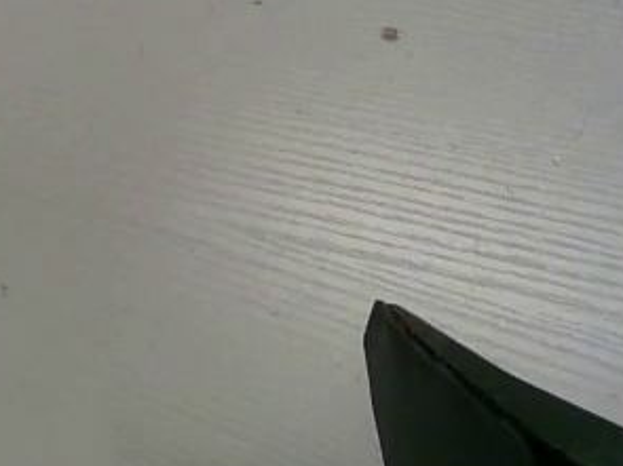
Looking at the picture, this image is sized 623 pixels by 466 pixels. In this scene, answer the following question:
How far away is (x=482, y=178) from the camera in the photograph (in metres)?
0.305

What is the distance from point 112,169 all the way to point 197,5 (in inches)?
3.03

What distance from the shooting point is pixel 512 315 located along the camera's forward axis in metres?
0.294

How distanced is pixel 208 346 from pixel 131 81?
0.116 m

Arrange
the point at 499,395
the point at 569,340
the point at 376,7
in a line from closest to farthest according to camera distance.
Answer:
the point at 499,395, the point at 569,340, the point at 376,7

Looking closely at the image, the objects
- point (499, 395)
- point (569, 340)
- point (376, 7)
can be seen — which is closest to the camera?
point (499, 395)

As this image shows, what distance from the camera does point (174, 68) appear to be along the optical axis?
13.29 inches

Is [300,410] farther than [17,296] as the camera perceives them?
No

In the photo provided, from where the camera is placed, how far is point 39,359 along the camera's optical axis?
32.7cm

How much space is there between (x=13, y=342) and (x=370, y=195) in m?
0.158

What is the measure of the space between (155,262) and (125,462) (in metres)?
0.079

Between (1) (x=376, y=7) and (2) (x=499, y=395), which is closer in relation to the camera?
(2) (x=499, y=395)

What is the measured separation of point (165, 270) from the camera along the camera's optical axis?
32.3cm

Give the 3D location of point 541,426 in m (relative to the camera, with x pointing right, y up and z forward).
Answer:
(0.025, -0.021, 0.095)

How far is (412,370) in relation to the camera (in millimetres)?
128

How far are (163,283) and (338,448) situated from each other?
91mm

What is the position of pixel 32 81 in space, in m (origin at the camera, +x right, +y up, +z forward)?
(-0.123, 0.067, 0.351)

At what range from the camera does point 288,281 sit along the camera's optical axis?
1.022ft

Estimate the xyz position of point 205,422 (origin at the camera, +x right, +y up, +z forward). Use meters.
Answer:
(-0.040, -0.071, 0.309)

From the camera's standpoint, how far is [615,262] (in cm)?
29.1

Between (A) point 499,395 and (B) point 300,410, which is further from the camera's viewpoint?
(B) point 300,410

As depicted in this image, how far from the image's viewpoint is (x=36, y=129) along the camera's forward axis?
346 mm

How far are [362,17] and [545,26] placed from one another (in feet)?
0.216
